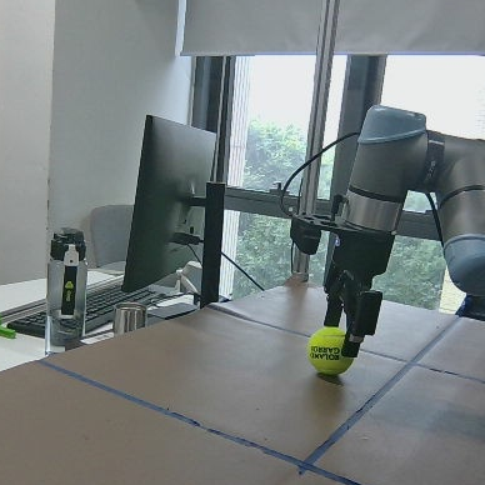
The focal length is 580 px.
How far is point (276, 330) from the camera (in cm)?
101.9
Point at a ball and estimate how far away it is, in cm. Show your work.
Pixel: (324, 350)
Endpoints: (321, 329), (335, 373)
Apparent size = sqrt((335 - 321)^2 + (373 - 329)^2) = 46 px
True size ≈ 6.4 cm
Distance from the camera = focal length * true size / apparent size = 580 * 6.4 / 46 = 80.7 cm
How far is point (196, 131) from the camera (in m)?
1.25
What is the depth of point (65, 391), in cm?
68.8
